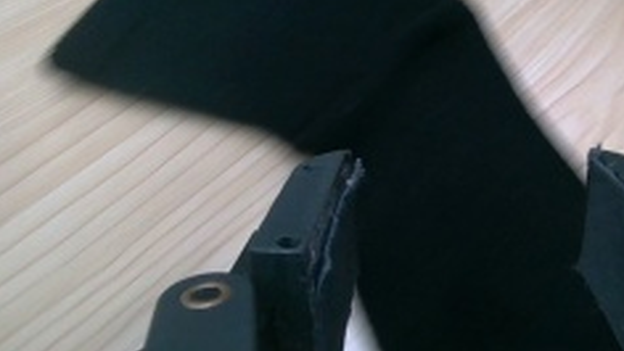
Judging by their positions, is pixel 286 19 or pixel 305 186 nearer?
pixel 305 186

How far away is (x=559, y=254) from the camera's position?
157 millimetres

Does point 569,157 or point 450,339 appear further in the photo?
point 569,157

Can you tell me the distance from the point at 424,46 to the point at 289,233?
0.146m

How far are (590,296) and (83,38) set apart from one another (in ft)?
0.647

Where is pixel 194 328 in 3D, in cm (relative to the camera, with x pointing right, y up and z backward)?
(-1.2, -1.7, -6.5)

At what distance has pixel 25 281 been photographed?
0.586 ft

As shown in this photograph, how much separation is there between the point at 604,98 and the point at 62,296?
0.179m

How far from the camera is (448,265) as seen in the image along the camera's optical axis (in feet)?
0.526

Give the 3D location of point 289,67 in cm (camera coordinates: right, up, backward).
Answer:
(-0.7, 3.8, -20.6)

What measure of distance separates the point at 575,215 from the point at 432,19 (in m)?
0.092

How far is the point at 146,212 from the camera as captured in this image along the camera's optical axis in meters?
0.185

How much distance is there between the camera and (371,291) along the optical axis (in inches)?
6.31

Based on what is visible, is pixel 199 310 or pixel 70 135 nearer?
pixel 199 310

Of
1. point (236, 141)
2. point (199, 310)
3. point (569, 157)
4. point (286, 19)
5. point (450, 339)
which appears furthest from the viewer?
point (286, 19)

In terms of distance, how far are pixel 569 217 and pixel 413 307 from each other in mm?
55

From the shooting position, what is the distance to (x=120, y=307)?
17.0 cm

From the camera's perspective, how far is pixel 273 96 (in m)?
0.200

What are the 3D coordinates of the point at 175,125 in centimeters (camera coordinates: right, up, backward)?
(-4.4, 1.7, -20.1)

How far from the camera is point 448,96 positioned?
191mm

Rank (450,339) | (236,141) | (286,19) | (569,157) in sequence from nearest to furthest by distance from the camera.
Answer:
(450,339), (569,157), (236,141), (286,19)

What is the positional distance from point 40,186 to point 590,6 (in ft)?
0.665

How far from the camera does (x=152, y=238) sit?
0.180 metres
